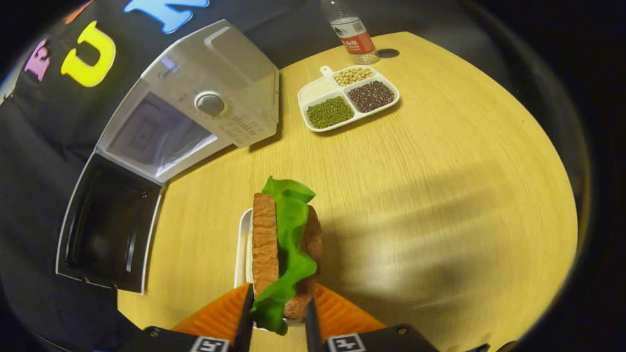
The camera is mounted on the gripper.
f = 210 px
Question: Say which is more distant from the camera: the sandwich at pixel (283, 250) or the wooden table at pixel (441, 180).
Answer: wooden table

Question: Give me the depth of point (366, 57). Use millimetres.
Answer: 333

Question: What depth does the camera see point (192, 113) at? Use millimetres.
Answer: 260

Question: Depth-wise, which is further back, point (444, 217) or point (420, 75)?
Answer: point (420, 75)

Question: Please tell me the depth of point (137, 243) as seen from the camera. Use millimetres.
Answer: 351

